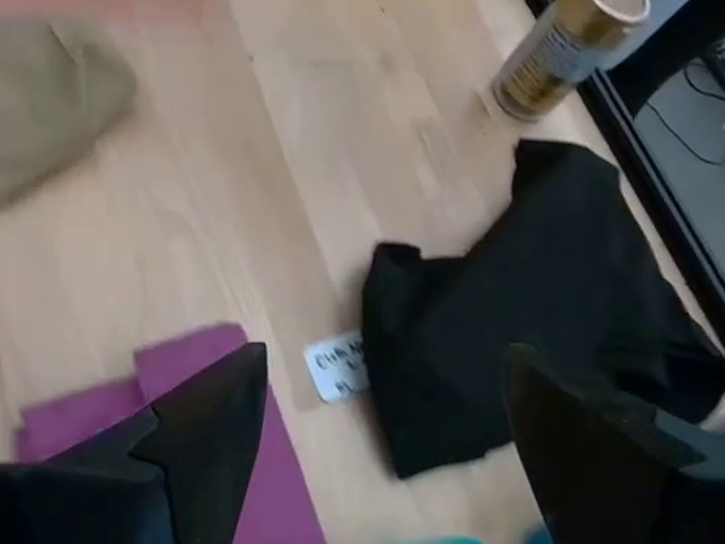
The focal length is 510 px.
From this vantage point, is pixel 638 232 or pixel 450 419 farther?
pixel 638 232

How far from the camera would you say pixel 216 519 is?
0.074m

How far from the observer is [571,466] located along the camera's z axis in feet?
0.265

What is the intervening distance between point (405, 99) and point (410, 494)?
0.960 feet

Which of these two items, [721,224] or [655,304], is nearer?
[655,304]

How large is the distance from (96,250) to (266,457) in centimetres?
15.3

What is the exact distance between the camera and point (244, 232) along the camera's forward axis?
321 mm

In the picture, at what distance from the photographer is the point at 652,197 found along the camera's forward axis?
0.447m

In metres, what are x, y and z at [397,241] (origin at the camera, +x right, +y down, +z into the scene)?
(0.022, -0.020, 0.330)

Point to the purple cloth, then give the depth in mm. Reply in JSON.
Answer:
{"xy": [274, 499], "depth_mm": 243}

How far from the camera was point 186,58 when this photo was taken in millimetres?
357

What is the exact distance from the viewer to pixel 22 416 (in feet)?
0.739

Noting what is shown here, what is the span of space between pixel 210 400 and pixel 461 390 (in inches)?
8.98

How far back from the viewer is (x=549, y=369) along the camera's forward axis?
9.0cm

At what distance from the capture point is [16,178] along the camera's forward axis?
10.72 inches

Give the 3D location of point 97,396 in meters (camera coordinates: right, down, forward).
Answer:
(-0.131, 0.061, 0.242)

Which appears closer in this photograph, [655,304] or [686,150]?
[655,304]

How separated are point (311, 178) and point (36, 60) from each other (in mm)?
175
